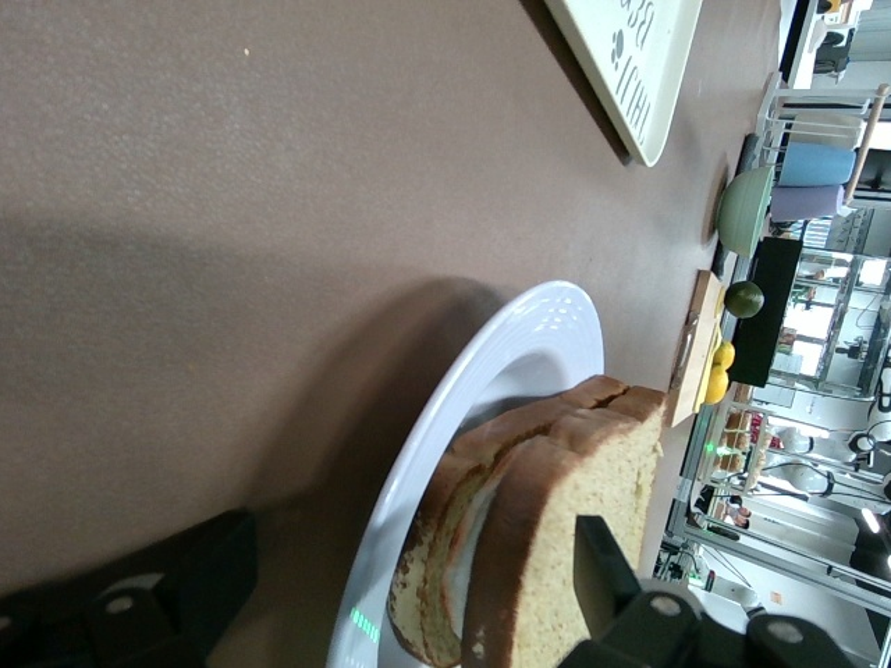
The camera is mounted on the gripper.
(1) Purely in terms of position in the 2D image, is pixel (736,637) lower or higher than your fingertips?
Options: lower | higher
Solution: lower
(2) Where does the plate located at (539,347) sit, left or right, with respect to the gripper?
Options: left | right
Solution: right
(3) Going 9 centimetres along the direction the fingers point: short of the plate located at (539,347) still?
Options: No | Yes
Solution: No
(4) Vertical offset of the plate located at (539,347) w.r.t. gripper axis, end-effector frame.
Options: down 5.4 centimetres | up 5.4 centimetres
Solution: up 5.4 centimetres
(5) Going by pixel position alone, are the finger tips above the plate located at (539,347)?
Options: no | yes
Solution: no
